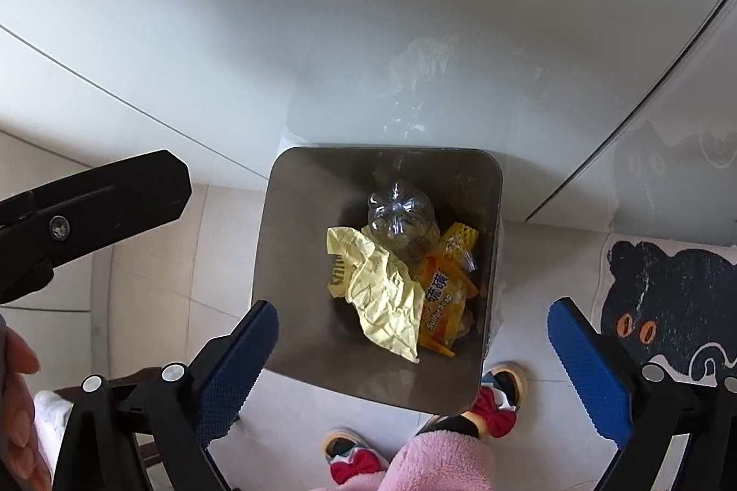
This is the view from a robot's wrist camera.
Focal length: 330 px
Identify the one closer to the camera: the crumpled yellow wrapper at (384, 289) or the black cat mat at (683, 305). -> The crumpled yellow wrapper is the nearer one.
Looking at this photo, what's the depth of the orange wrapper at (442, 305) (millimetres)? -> Looks like 318mm.
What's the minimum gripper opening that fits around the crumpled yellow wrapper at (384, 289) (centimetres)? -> Just about 6.3cm.
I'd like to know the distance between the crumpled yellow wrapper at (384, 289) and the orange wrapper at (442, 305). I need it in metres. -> Straight line: 0.061m.
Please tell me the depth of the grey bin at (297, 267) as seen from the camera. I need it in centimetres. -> It's 30.8cm away.
